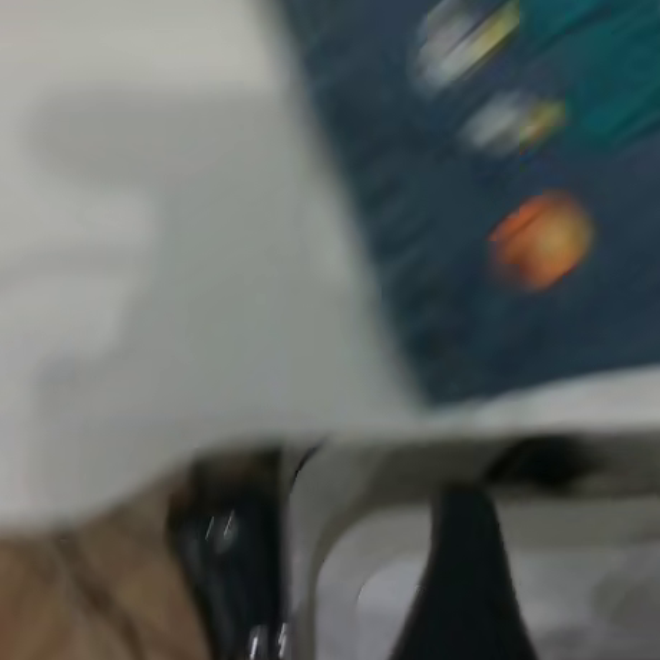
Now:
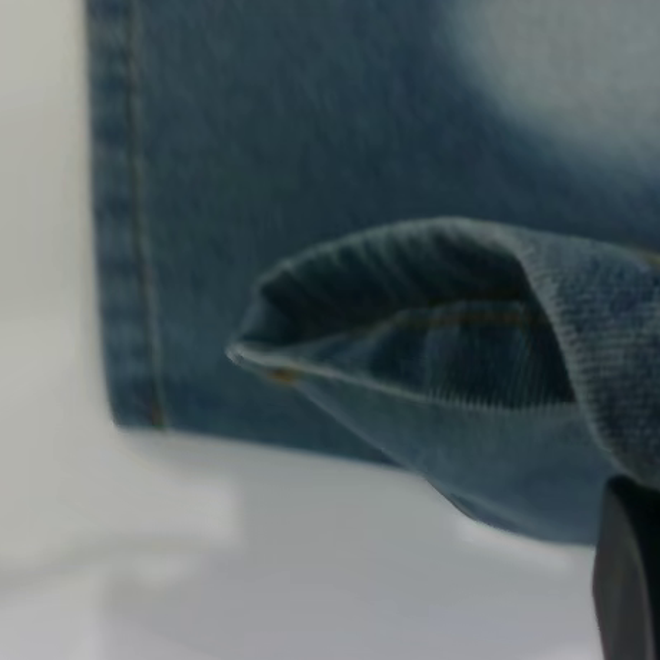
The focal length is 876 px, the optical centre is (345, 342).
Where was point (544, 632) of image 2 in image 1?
out of view
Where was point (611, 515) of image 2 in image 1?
on the gripper
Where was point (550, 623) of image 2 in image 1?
out of view
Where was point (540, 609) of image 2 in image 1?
out of view
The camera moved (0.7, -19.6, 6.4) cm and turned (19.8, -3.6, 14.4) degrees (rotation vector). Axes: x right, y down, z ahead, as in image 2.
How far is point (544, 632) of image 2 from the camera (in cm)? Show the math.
Match in image 1: out of view, so can't triangulate
Depth ≈ 26.2 cm
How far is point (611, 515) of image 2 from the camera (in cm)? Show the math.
Match in image 1: it moves with the camera, so can't triangulate
Depth ≈ 12.1 cm
